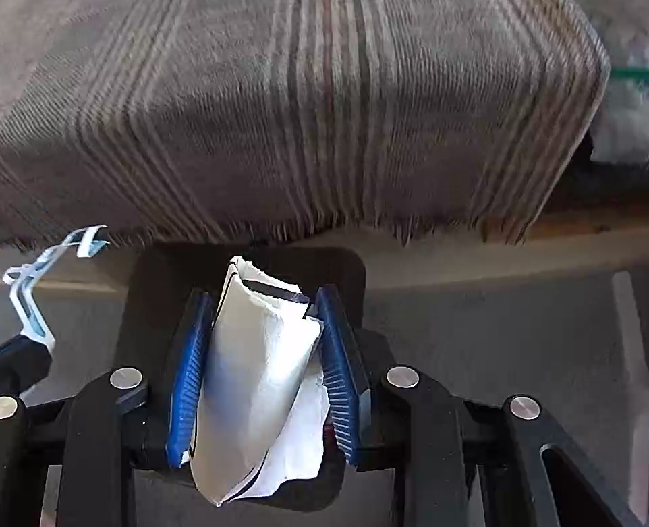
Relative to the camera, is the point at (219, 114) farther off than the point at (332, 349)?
yep
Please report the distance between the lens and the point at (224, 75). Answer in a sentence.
I'd estimate 18.2 cm.
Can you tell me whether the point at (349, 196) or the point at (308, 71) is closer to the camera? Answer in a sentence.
I'd say the point at (308, 71).
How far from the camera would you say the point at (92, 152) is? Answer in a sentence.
The camera is 20.6 cm from the point at (92, 152).
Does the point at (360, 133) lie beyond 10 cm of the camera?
yep
